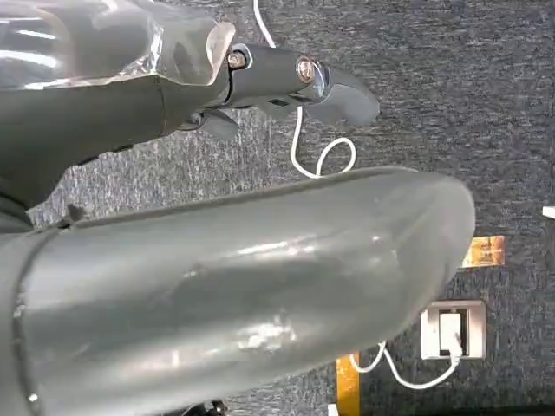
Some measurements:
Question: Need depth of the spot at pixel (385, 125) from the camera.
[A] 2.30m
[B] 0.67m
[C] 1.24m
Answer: [B]

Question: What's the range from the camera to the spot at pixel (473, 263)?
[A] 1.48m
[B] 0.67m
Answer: [B]

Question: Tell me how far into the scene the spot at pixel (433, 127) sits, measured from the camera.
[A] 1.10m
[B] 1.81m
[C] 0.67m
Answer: [C]

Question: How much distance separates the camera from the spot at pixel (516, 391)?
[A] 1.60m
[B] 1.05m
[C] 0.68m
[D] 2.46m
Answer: [C]

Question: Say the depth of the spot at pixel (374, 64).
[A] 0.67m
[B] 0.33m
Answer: [A]

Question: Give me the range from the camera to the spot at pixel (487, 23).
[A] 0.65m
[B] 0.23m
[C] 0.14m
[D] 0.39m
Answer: [A]

